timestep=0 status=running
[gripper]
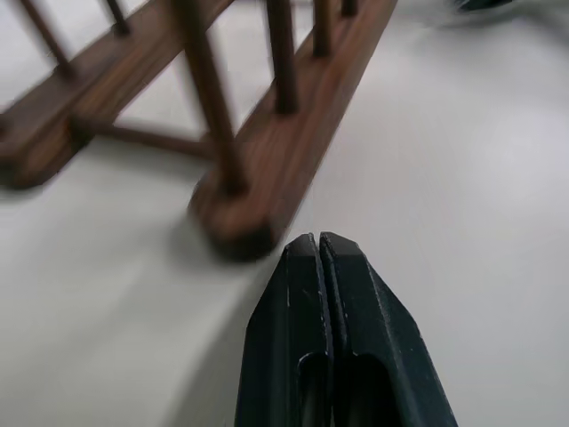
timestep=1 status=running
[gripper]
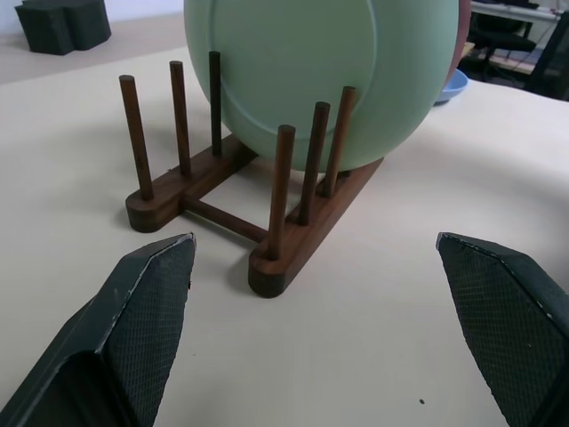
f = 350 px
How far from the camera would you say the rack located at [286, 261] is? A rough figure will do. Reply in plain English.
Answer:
Measured from the camera, the rack located at [286, 261] is 20 cm away.
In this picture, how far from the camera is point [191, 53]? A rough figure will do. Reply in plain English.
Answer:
As far as I can tell, point [191, 53] is 26 cm from the camera.
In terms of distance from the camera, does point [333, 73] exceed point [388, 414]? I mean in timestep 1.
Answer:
Yes.
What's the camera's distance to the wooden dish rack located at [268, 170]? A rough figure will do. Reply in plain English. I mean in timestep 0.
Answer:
Relative to the camera, the wooden dish rack located at [268, 170] sits at a depth of 11 cm.
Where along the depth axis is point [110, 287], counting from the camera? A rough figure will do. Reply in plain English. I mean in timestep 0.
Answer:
The camera sees point [110, 287] at a depth of 10 cm.
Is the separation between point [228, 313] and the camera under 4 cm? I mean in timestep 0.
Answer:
No.
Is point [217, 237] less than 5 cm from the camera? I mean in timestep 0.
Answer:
No.
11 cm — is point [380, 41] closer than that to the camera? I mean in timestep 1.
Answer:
No.
